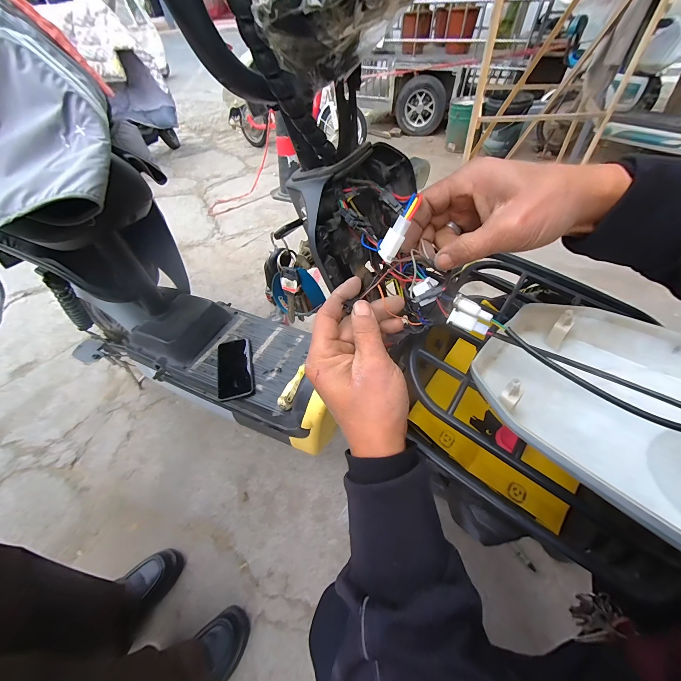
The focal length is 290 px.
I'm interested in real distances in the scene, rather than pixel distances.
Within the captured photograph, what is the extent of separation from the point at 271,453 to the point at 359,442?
730 mm

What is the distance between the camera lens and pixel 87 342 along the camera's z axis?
34.00 inches

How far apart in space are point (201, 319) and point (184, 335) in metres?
0.057

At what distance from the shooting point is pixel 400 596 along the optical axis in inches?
7.13

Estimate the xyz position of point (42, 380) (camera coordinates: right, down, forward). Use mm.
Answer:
(-1136, 151, 1095)

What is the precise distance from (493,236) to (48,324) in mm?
1772

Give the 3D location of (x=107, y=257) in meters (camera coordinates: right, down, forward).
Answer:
(-0.482, -0.171, 0.594)

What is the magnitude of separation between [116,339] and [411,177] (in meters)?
0.984

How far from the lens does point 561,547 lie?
0.736 feet

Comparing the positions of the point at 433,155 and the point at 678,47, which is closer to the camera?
the point at 678,47

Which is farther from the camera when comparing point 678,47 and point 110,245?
point 678,47

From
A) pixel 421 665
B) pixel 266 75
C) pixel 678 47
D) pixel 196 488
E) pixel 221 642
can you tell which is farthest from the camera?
pixel 678 47

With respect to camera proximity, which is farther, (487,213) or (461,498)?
(461,498)

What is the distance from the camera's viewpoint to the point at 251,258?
148.8 cm

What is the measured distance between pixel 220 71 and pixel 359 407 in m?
0.257

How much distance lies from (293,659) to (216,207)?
83.99 inches

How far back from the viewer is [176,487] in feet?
2.680

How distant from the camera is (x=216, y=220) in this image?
70.96 inches

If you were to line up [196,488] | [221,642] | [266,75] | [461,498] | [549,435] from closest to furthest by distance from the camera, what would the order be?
[266,75] < [549,435] < [461,498] < [221,642] < [196,488]

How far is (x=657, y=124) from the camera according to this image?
1628mm

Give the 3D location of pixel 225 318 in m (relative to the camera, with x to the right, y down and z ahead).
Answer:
(-0.307, -0.058, 0.765)

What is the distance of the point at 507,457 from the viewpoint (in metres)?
0.255

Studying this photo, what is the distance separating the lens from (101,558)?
71.6 centimetres
